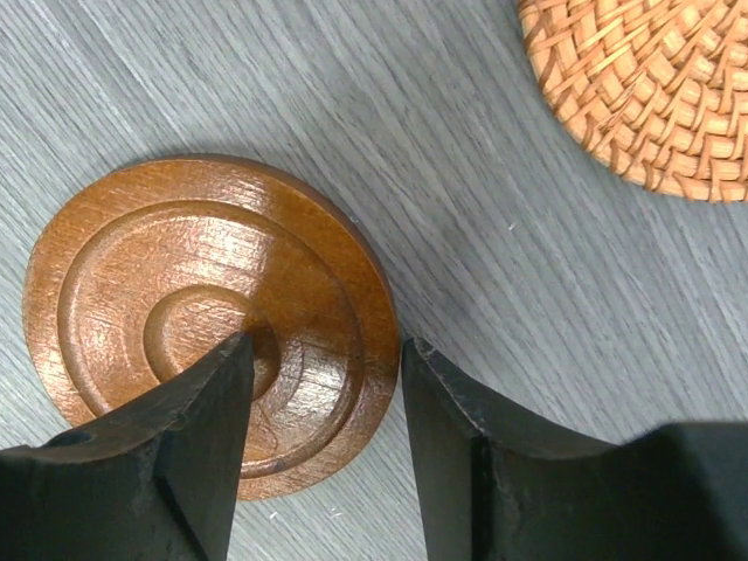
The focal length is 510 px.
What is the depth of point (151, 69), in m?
0.128
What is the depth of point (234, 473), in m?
0.124
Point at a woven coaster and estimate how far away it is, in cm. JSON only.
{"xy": [687, 84], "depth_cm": 11.5}
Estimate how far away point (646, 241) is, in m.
0.133
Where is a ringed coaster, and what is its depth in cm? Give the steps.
Location: (199, 250)
Edge pixels: (41, 237), (392, 393)
Apparent size = √((392 - 41)² + (393 - 237)²) = 384 px
True size ≈ 10.6 cm
Distance from the camera = focal length · true size / apparent size = 510 · 10.6 / 384 = 14.1 cm
